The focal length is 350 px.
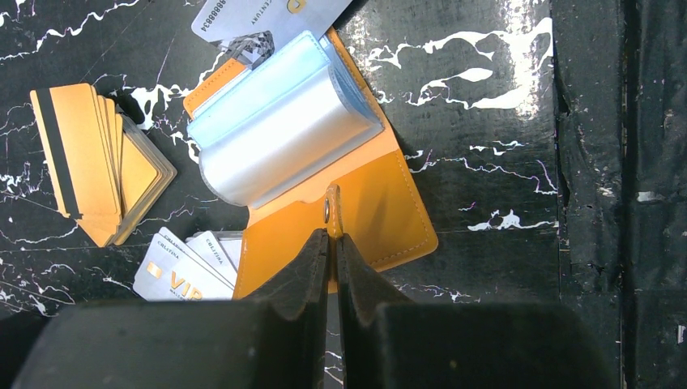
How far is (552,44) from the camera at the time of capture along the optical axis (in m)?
0.164

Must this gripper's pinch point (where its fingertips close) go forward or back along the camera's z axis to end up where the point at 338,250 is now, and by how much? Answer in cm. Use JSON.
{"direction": "back", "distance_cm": 2.9}

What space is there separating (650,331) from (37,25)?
42.9 cm

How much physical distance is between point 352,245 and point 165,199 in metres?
0.179

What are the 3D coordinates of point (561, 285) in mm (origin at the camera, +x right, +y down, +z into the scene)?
(122, 48, 189)

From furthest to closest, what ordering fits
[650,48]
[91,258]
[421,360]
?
[91,258]
[650,48]
[421,360]

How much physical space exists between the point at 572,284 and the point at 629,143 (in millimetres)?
79

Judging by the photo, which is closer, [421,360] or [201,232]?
[421,360]

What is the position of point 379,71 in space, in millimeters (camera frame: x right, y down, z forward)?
(23, -68, 188)

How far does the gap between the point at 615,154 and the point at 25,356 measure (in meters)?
0.433

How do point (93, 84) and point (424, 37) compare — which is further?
point (93, 84)

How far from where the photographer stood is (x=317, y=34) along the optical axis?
0.613ft

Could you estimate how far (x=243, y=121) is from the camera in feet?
0.608

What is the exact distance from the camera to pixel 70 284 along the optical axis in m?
0.297

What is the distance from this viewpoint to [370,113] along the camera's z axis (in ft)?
0.581

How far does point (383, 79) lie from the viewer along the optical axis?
7.43 inches

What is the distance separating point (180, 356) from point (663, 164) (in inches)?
8.67

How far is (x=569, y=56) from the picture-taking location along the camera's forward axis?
166 millimetres

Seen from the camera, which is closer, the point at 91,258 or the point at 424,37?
the point at 424,37

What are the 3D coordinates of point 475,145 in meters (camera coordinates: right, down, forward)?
(0.073, -0.027, 0.184)

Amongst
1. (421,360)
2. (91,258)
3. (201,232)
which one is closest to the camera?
(421,360)

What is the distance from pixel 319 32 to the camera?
0.187m

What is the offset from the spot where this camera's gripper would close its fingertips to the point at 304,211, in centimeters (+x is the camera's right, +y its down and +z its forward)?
(-1.5, -1.0, 3.9)

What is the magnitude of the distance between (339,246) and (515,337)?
93 mm

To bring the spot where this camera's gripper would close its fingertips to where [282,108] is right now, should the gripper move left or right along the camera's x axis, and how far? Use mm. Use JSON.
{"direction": "left", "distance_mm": 25}

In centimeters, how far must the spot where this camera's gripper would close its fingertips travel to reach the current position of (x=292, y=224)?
4.4

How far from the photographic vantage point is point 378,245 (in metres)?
0.159
